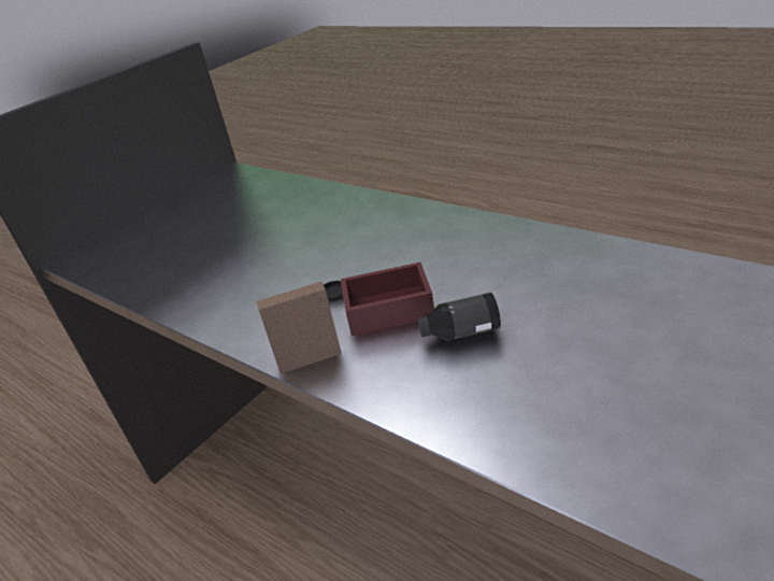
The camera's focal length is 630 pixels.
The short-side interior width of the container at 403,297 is 8 centimetres.
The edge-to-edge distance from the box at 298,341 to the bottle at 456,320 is 12 centimetres.
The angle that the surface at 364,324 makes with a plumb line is 0 deg.
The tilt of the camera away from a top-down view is 56 deg.
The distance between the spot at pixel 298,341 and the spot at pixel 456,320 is 24 centimetres.
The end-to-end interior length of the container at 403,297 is 12 centimetres.
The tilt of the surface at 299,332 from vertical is 0 deg.
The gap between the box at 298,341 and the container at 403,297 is 3 centimetres.
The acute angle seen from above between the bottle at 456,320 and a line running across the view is 10 deg.
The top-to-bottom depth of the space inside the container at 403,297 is 4 centimetres.
